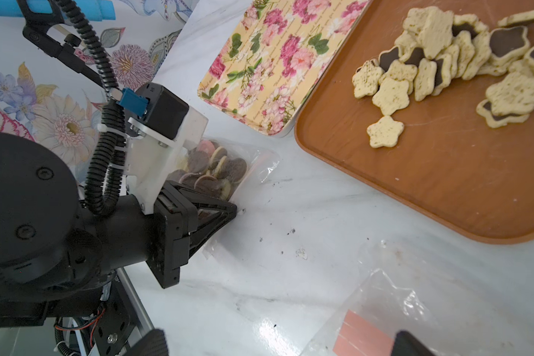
If someone looks at this photo as it is, which side, right or left, should they search for the brown tray at (499, 184)? Answer: right
Should someone push the brown round cookie at (221, 151) rightward, as the camera sees it, to bring it within the gripper's reach? Answer: yes
